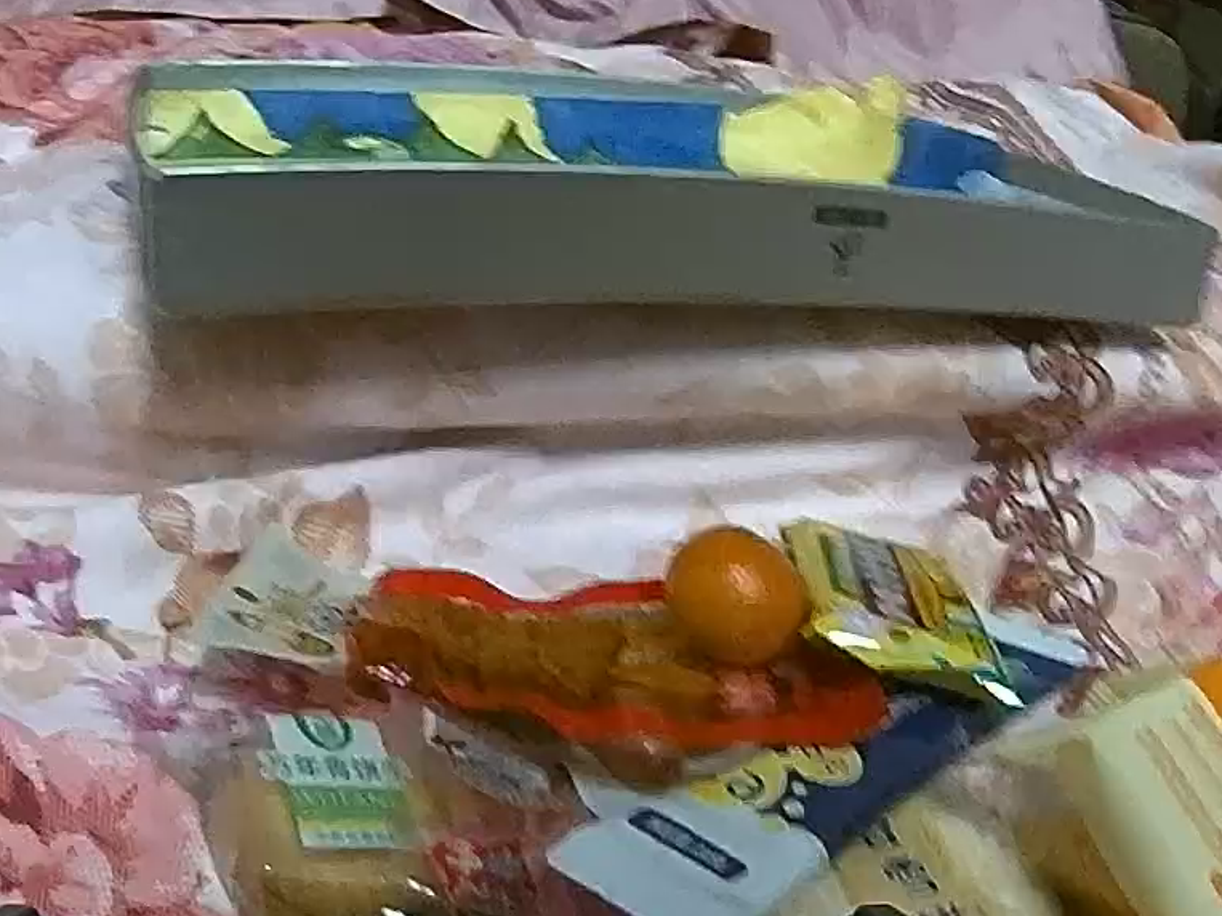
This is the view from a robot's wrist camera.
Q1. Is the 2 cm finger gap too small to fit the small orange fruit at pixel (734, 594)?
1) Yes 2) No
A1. 1

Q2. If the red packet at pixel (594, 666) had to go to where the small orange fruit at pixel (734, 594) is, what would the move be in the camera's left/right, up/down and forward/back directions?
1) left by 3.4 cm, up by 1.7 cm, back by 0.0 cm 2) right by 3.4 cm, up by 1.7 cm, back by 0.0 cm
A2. 2

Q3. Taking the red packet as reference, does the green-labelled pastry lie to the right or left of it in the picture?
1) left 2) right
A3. 1

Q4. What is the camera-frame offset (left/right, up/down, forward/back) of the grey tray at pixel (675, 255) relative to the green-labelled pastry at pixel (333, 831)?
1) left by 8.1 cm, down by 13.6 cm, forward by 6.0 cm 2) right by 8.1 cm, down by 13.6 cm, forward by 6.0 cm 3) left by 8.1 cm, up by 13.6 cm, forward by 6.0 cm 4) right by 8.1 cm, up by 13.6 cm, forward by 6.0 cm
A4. 4

